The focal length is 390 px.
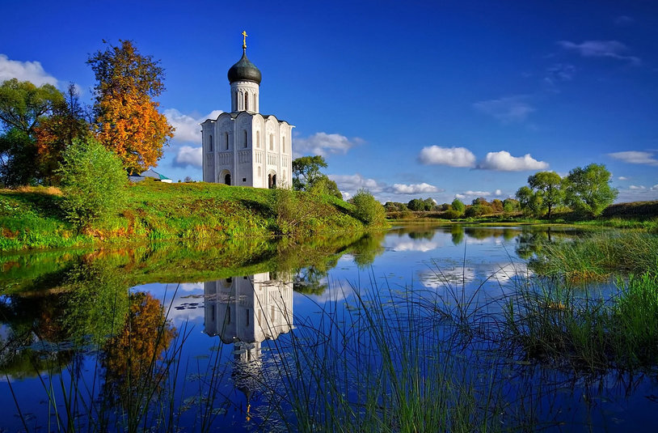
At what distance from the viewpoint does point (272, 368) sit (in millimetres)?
4047

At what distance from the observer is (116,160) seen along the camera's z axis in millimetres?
17859

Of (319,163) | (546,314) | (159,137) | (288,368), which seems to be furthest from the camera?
(319,163)

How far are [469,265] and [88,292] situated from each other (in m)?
9.58

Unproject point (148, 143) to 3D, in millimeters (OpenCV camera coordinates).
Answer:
(-10907, -4392, 23250)

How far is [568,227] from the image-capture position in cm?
3130

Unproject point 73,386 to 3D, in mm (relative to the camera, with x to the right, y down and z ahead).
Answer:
(-2478, 1650, 3742)

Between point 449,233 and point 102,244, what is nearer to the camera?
point 102,244

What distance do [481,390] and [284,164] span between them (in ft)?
138

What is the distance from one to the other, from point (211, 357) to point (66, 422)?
4.69 feet

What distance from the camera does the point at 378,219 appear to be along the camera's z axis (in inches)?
1510

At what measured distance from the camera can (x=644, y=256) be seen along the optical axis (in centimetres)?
866

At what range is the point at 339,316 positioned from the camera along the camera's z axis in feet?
19.4

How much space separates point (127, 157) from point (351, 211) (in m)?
21.6

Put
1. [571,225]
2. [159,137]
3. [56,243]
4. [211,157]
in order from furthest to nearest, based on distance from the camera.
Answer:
[211,157], [571,225], [159,137], [56,243]

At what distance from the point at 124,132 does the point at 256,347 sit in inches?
844

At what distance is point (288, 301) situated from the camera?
7039 millimetres

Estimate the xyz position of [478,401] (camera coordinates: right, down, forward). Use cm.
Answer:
(121, 149, 311)

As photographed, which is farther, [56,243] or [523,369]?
[56,243]

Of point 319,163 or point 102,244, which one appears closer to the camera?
point 102,244

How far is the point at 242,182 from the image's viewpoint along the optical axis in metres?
40.9

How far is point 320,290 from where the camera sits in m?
8.00

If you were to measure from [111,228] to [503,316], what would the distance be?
16975 millimetres
